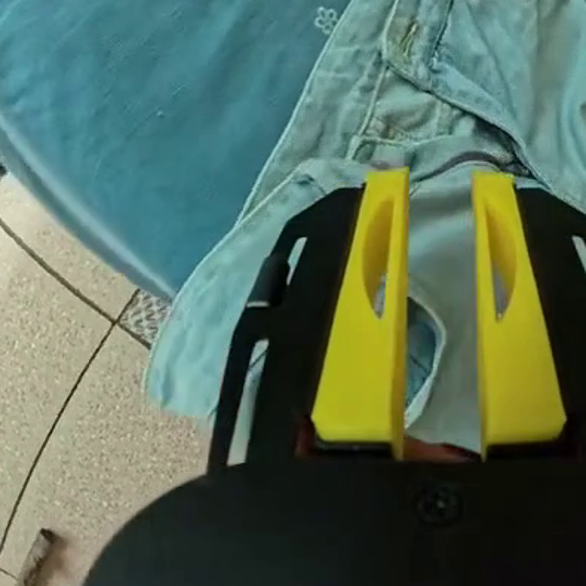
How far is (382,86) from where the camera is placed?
0.34 meters

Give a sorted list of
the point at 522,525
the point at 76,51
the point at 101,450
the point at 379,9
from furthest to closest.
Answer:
the point at 101,450 > the point at 379,9 > the point at 76,51 > the point at 522,525

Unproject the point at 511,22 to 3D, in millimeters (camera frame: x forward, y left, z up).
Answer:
(347, -228, 297)

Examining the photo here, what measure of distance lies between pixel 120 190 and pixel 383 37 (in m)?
0.26

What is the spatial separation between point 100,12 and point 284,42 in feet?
0.50

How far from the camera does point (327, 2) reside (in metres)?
0.32

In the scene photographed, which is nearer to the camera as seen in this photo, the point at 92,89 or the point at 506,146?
the point at 92,89

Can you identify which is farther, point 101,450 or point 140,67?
point 101,450

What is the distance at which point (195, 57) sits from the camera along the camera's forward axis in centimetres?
28.8

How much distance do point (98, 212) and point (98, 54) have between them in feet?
0.37

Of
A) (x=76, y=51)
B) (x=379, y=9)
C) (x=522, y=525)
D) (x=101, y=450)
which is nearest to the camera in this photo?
(x=522, y=525)

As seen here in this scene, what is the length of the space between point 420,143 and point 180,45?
22.3 centimetres

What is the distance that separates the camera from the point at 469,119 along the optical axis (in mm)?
362

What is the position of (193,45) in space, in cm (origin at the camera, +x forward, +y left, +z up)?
(28.6, 8.8, 18.0)

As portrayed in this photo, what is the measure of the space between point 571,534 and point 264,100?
331mm

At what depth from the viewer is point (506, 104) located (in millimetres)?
372

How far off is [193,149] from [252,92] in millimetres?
65

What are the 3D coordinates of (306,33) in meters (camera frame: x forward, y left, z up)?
(0.318, 0.001, 0.220)

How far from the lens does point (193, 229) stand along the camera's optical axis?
310 mm

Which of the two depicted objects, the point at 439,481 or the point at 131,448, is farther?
the point at 131,448

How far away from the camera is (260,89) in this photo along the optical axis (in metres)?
0.31

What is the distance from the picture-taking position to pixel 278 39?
310 millimetres

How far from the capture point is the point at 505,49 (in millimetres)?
354
